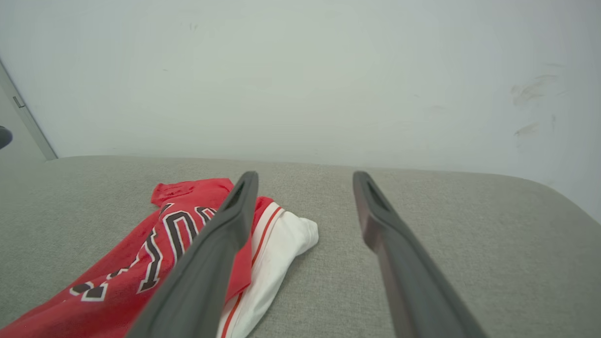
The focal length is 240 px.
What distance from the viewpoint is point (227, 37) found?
53.4 centimetres

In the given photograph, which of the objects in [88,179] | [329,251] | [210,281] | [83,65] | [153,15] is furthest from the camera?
[83,65]

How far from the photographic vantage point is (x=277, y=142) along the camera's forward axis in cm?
64.5

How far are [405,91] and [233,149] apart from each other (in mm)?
467

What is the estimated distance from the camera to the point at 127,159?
54.5cm

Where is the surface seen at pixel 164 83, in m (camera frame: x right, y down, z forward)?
(-0.355, -0.223, 0.615)

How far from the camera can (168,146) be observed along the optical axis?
715mm

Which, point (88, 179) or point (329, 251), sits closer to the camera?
point (329, 251)

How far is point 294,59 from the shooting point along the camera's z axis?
534mm

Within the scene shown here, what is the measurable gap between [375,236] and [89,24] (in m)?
0.83

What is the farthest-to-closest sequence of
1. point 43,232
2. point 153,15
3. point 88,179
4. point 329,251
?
point 153,15
point 88,179
point 43,232
point 329,251

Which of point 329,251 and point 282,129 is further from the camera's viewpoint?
point 282,129

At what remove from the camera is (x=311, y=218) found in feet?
1.05

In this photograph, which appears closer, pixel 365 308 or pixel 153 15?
pixel 365 308

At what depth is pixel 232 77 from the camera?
0.58 m

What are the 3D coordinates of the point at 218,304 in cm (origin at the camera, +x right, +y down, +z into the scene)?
(-2.3, 3.8, 6.7)

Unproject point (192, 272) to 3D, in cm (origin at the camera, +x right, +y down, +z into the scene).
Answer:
(-2.9, 2.8, 6.4)

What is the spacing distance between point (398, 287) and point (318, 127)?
1.836 feet

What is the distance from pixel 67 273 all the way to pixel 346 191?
1.203 ft

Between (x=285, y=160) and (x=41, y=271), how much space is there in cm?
50.2

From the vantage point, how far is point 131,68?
23.99 inches

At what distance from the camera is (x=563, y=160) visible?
0.54 m

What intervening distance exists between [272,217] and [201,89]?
0.47m
